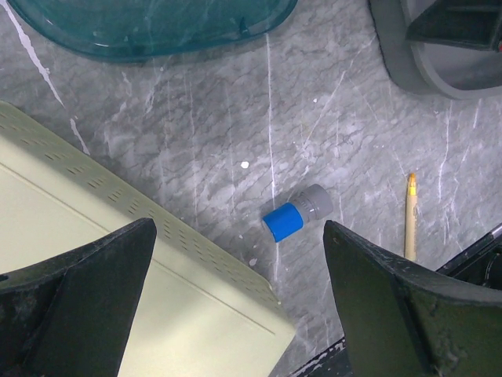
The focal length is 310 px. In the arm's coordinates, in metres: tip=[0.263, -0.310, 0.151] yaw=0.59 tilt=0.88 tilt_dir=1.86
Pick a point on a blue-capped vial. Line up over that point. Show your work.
Blue-capped vial: at (297, 213)
Spot straight below the gripper: (203, 205)
Error right in the image ≈ 0.082 m
Error up in the image ≈ -0.008 m
Image right, in the arm's axes = (cos(yaw), sin(yaw)) = (cos(0.59), sin(0.59)) = (0.831, 0.556)
Image up, in the arm's axes = (-sin(yaw), cos(yaw)) = (-0.556, 0.831)
Move = error right × image right + error up × image up = 0.082 × (0.831, 0.556) + (-0.008) × (-0.556, 0.831) = (0.073, 0.039) m
Target = tip + move = (0.263, -0.310) + (0.073, 0.039) = (0.336, -0.271) m
Distance to move = √(0.073² + 0.039²) = 0.083 m
Lined up already (within 0.02 m)? 0.083 ≥ 0.02, so no
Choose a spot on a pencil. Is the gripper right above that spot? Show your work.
Pencil: at (409, 216)
Spot straight below the gripper: (203, 205)
Error right in the image ≈ 0.236 m
Error up in the image ≈ -0.020 m
Image right, in the arm's axes = (cos(yaw), sin(yaw)) = (cos(0.59), sin(0.59)) = (0.831, 0.556)
Image up, in the arm's axes = (-sin(yaw), cos(yaw)) = (-0.556, 0.831)
Move = error right × image right + error up × image up = 0.236 × (0.831, 0.556) + (-0.020) × (-0.556, 0.831) = (0.207, 0.115) m
Target = tip + move = (0.263, -0.310) + (0.207, 0.115) = (0.470, -0.195) m
Distance to move = √(0.207² + 0.115²) = 0.237 m
Lined up (within 0.02 m)? 0.237 ≥ 0.02, so no
